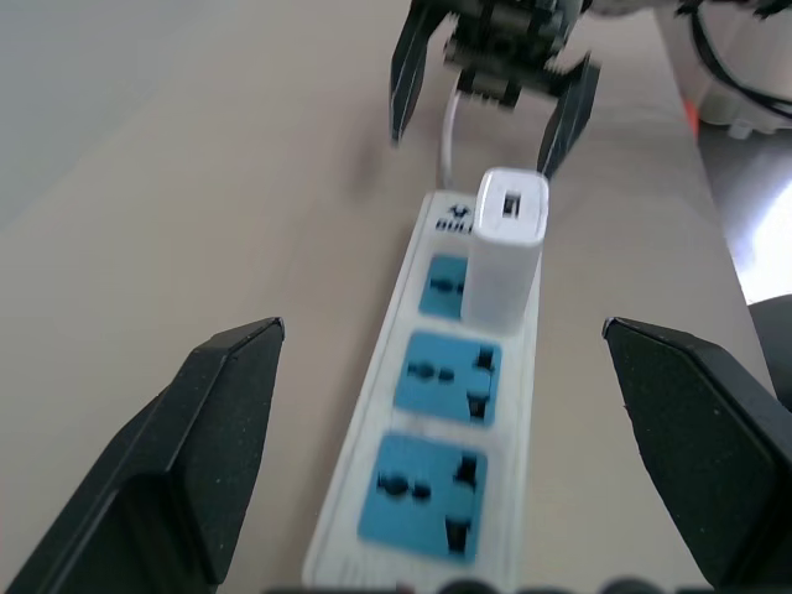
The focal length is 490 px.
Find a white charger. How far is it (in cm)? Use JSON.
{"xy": [510, 222], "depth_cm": 15.9}
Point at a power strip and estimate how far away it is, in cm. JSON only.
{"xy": [342, 559], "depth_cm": 13.6}
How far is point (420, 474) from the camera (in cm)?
15.0
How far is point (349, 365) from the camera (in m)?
0.210
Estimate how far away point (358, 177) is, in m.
0.295
